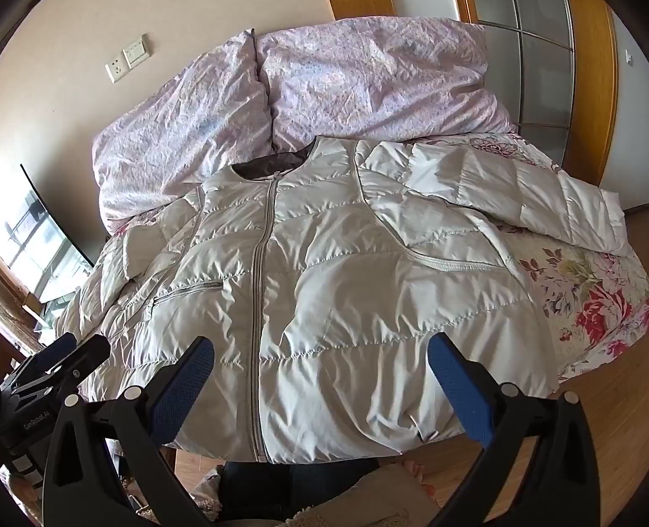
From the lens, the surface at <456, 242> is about 24.4 centimetres away.
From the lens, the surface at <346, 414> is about 17.0 centimetres away.
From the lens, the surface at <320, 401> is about 17.8 centimetres away.
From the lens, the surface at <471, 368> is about 7.5 centimetres away.
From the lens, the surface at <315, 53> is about 41.9 centimetres away.
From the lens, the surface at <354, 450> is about 15.5 centimetres away.
